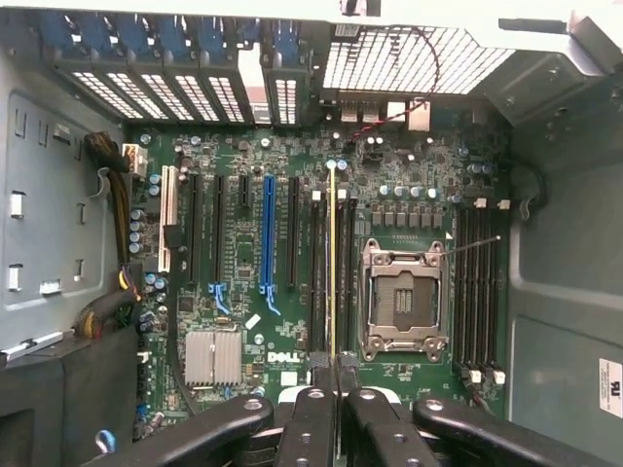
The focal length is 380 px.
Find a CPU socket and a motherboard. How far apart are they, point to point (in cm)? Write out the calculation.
CPU socket: at (403, 291), depth ≈ 32.4 cm
Motherboard: at (314, 238), depth ≈ 32.1 cm
Offset in the image plane ≈ 8.7 cm
Depth offset = 32.4 − 32.1 = 0.3 cm
Total distance = √(offset in the image plane² + depth offset²) = √(8.7² + 0.3²) = 8.7 cm
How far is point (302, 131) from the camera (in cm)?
32.7
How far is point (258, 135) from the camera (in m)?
0.326
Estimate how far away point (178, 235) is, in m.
0.304
